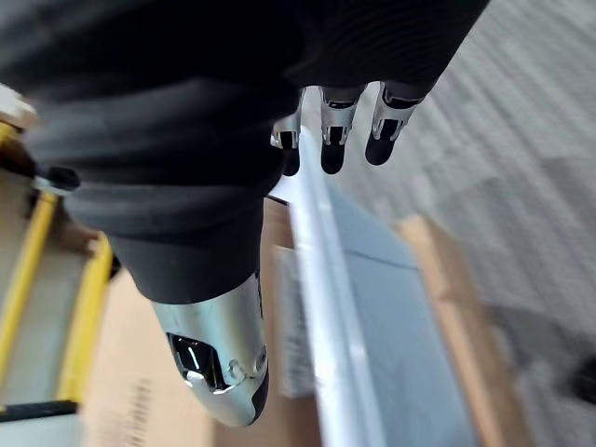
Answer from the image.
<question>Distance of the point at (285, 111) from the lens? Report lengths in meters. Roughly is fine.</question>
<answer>0.06</answer>
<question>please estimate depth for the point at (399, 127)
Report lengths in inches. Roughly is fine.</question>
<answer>6</answer>
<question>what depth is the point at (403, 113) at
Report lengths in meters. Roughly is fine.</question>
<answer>0.13</answer>
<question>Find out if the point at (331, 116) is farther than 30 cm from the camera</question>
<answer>No</answer>
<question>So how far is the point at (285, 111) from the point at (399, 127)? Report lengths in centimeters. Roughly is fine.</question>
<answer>11</answer>
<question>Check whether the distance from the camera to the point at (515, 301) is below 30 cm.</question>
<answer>No</answer>
